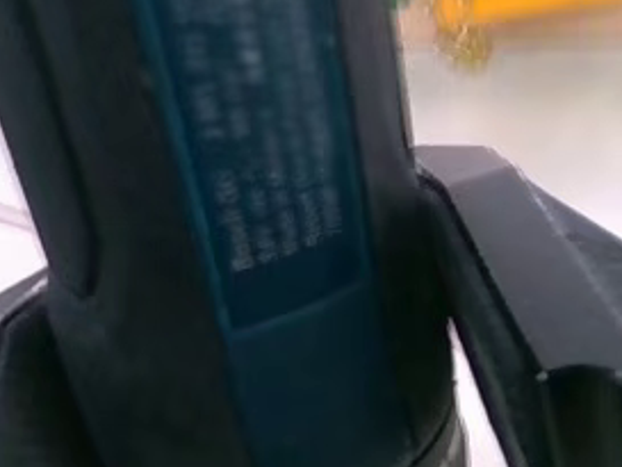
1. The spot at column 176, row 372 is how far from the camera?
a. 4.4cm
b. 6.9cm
b
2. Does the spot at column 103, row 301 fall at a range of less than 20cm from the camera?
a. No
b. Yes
b
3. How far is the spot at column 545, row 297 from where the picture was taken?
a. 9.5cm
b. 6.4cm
b
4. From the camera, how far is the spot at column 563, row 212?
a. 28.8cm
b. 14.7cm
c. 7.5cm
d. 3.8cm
c
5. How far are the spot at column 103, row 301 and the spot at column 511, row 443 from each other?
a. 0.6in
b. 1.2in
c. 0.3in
b
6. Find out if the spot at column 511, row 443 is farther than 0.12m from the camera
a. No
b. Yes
a
